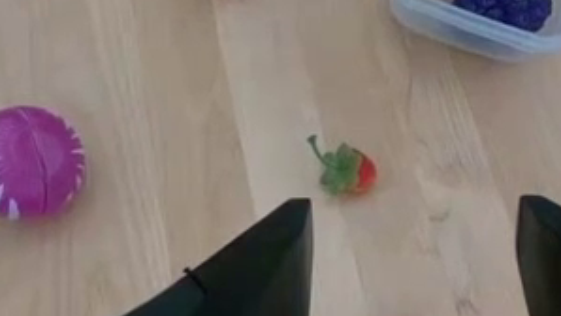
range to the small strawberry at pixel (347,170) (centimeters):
33.2
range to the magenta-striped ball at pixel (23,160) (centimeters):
29.7
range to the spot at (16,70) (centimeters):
35.6
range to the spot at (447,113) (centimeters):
36.1
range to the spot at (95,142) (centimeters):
34.4
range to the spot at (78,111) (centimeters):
35.0
